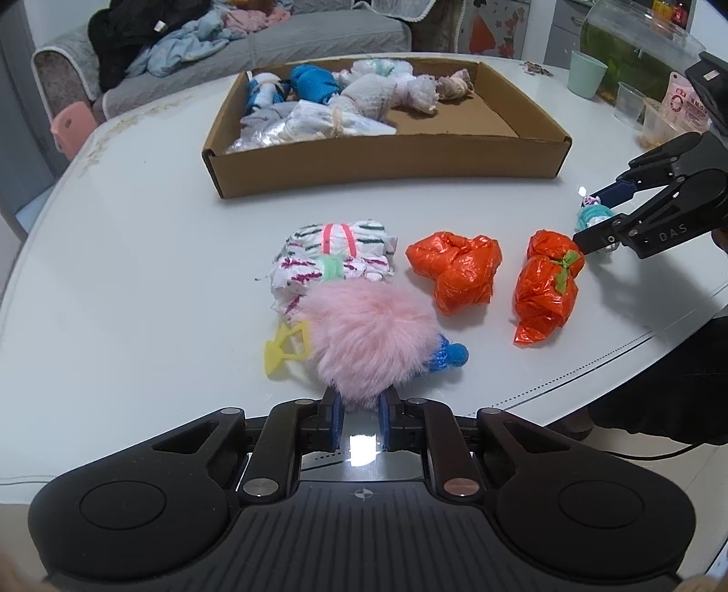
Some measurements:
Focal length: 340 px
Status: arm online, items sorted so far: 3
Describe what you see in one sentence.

A black gripper reaches towards a fluffy pink item on a white table, with several wrapped bundles nearby, a cardboard tray of more bundles behind, and a second gripper at the right.

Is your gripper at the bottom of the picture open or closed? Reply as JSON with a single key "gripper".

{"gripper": "open"}

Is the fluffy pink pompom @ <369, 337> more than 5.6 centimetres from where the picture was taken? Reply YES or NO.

YES

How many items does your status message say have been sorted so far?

3 items

